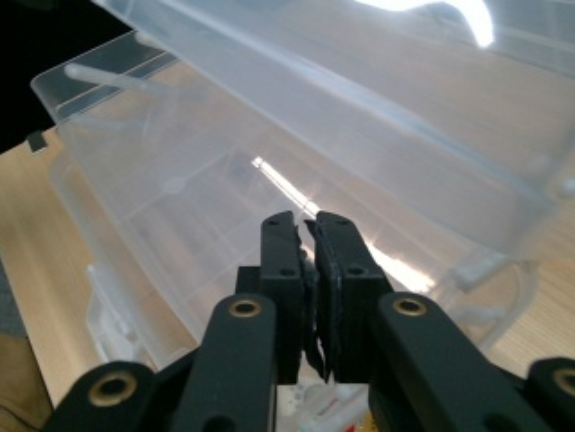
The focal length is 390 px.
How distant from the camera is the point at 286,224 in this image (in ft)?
0.36

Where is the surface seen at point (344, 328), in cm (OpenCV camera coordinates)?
(1.1, 2.2, 7.9)

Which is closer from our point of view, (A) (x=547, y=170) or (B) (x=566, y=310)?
(A) (x=547, y=170)

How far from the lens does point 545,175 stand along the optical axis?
246mm

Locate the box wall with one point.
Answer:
(160, 207)

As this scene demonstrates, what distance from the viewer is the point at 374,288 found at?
0.254 ft

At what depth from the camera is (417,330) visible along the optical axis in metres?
0.07

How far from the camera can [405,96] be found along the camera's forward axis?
0.26 meters

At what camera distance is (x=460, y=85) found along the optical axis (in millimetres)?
260

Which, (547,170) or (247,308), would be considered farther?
(547,170)

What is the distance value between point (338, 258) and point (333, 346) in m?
0.02

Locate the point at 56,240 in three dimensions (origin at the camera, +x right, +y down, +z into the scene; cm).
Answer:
(-24.5, 2.6, 40.2)

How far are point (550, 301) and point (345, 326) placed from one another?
0.29 m

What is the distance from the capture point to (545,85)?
10.37 inches

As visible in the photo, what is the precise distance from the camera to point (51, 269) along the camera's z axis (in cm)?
37.8

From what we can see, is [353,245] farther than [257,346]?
Yes

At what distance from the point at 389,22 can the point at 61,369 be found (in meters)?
0.37

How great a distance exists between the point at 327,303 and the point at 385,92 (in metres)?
0.21
